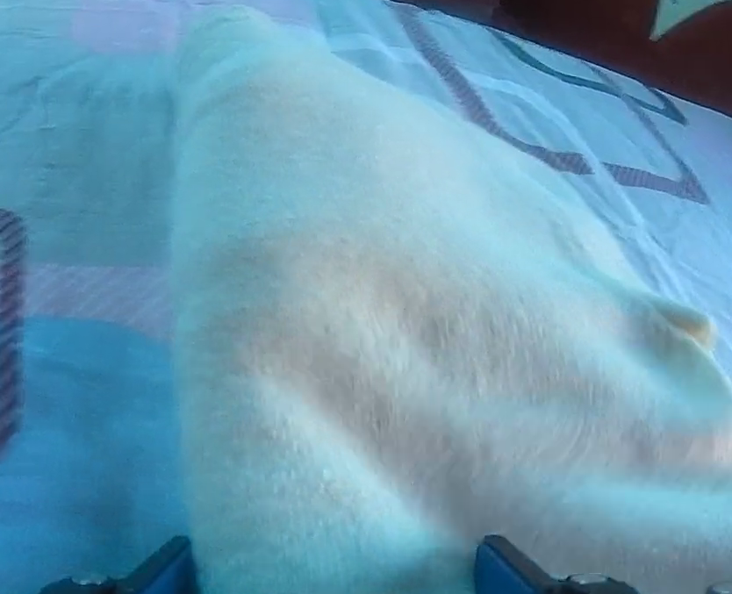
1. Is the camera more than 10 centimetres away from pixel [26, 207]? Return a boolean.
True
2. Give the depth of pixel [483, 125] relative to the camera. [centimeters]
40.8
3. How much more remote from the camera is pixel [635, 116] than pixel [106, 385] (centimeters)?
38.6
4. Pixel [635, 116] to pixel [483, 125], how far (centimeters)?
24.4
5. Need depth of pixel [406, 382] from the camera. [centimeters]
15.8
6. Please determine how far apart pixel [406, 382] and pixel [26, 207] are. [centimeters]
15.7
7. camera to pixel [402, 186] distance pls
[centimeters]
19.7
